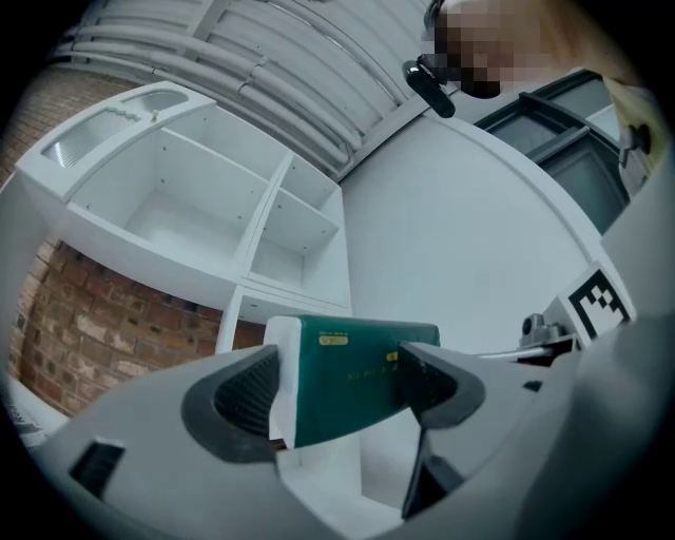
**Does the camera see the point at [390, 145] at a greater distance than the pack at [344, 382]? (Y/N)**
Y.

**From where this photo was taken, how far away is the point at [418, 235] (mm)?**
About 700 mm.

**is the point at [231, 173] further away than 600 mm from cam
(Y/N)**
N.

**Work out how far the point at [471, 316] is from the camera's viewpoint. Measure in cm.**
43.7 cm, roughly.

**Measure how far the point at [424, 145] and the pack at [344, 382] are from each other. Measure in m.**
Just about 1.333 m.

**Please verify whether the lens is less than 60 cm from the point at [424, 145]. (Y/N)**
N.

